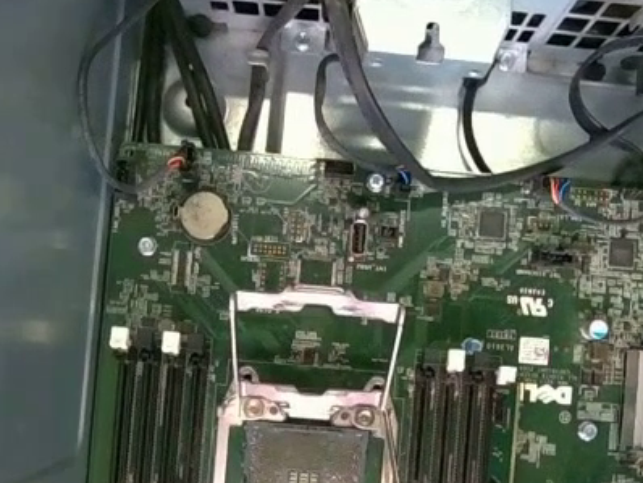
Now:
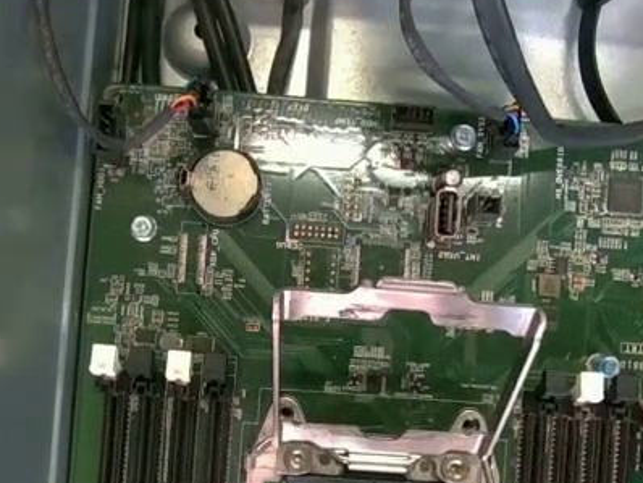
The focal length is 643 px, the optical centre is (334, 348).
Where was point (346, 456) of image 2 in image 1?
[287, 407]
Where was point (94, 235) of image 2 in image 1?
[112, 250]
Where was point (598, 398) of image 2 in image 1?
[461, 367]
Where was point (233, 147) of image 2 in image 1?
[211, 189]
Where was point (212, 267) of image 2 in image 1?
[195, 274]
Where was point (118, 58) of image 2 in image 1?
[130, 121]
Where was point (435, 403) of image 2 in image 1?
[352, 371]
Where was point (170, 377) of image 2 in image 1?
[165, 350]
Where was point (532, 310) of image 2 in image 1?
[396, 305]
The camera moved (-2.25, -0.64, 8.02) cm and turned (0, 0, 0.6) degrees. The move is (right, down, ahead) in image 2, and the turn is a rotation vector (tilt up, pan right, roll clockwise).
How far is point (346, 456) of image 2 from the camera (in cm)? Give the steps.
In image 1: (287, 407)
Lens distortion: small
Corrected for the turn = (287, 407) rotated by (0, 0, -0.6) degrees = (288, 407)
Disparity in x = 288 - 346 = -58 px
Pixels from centre = 288 - 334 = -46 px
Depth = (focal length * move right - pixels from centre * move ahead) / disparity = (643 * (-2.25) - (-46) * 8.02) / (-58) = (-1446.75 - (-368.92)) / (-58) = -1077.83 / (-58) = 18.6 cm
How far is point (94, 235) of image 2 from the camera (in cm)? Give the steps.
In image 1: (112, 250)
Lens distortion: small
Corrected for the turn = (112, 250) rotated by (0, 0, -0.6) degrees = (111, 252)
Disparity in x = 111 - 94 = 17 px
Pixels from centre = 111 - 334 = -223 px
Depth = (focal length * move right - pixels from centre * move ahead) / disparity = (643 * (-2.25) - (-223) * 8.02) / 17 = (-1446.75 - (-1788.46)) / 17 = 341.71 / 17 = 20.1 cm
